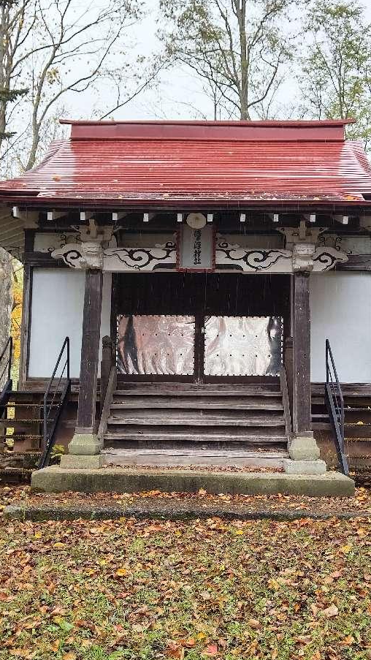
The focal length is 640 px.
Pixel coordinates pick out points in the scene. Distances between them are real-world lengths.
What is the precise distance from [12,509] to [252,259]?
464 cm

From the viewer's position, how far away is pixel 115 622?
195 inches

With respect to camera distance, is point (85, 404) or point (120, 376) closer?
point (85, 404)

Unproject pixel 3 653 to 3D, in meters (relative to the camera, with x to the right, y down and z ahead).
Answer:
(-1.29, 2.29, 4.58)

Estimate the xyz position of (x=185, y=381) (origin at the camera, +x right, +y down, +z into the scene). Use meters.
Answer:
(0.01, 0.88, 10.88)

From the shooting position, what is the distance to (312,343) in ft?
33.4

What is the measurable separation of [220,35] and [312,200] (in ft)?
55.9

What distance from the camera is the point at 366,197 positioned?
29.7 ft

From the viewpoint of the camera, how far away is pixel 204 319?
35.9 ft

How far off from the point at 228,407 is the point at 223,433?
433 millimetres

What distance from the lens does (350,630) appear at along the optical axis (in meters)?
4.80

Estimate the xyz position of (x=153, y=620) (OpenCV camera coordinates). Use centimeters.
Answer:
(-25, 224, 496)

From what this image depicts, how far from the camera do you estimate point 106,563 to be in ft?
19.3

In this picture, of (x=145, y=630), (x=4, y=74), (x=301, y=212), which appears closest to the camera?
(x=145, y=630)

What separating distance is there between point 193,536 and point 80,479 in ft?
6.58

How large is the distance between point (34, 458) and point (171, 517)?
343 cm

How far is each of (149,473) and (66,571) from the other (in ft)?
7.46

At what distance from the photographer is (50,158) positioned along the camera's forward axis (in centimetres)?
1203

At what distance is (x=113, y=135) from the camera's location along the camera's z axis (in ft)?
42.1

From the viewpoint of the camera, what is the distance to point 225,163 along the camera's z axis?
11.5m

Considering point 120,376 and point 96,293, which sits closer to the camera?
point 96,293

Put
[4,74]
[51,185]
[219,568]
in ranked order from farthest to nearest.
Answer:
[4,74]
[51,185]
[219,568]

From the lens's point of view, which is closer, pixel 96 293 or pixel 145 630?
pixel 145 630
